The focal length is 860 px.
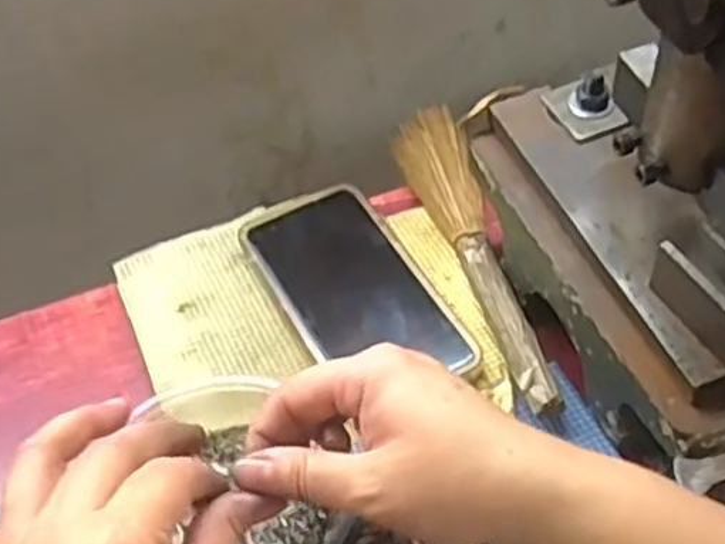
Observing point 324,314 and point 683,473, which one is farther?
point 324,314

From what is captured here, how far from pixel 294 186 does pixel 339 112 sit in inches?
3.03

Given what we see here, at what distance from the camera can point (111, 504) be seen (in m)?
0.276

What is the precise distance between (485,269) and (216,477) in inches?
8.34

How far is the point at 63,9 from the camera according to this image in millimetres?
587

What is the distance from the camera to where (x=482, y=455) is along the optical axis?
286 millimetres

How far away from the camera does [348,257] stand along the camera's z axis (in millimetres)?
490

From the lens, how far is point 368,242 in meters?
0.497

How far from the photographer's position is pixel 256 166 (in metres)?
0.708

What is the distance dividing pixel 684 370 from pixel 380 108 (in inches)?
15.70

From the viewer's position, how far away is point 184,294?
50.2 centimetres

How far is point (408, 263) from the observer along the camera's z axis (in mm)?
489

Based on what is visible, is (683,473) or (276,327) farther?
(276,327)

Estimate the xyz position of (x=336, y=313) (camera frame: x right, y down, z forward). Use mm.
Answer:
(-13, 23, 467)

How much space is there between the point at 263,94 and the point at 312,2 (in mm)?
76

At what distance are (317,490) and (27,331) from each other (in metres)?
0.265

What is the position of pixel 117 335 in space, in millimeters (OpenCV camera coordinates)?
(-136, 38, 501)

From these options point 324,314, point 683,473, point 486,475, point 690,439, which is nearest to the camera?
point 486,475

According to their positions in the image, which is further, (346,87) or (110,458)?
(346,87)

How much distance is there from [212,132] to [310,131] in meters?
0.073

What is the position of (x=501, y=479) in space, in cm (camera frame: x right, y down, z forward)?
(4.7, 7.0, 28.4)

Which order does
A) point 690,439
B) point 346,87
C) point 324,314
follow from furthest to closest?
1. point 346,87
2. point 324,314
3. point 690,439

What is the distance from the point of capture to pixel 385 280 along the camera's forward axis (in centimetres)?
47.7
